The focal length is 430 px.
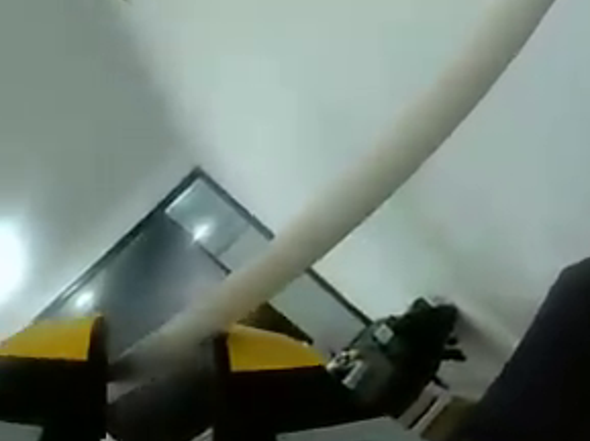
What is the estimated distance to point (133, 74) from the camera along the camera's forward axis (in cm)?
187.8

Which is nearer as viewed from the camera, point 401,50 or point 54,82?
point 401,50

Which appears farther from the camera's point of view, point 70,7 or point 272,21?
point 70,7

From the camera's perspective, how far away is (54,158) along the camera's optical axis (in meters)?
1.825

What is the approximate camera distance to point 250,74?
124.3 centimetres

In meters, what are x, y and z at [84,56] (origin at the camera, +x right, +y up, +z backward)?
(-0.874, 0.688, -1.567)

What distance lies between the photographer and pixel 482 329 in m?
1.462

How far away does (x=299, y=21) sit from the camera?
0.862 meters

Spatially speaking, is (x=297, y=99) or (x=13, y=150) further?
(x=13, y=150)

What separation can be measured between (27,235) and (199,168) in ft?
4.163

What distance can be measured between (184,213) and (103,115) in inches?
46.60

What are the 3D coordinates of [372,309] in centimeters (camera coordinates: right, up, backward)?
(47.1, -52.3, -248.5)

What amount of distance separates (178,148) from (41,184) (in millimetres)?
938

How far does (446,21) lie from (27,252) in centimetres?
238.8

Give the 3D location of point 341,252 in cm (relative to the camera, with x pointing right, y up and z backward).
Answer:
(22.7, -15.3, -205.4)

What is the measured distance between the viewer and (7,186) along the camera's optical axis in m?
1.703

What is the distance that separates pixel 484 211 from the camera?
95.9 centimetres

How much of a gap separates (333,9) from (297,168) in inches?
34.81

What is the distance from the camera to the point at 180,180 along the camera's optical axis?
9.413 ft

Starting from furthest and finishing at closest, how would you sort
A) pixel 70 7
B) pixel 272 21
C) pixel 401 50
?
pixel 70 7 > pixel 272 21 > pixel 401 50

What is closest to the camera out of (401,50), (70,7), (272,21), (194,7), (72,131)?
(401,50)

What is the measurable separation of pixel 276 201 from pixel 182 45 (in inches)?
39.19

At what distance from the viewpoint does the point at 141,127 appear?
218.6 cm
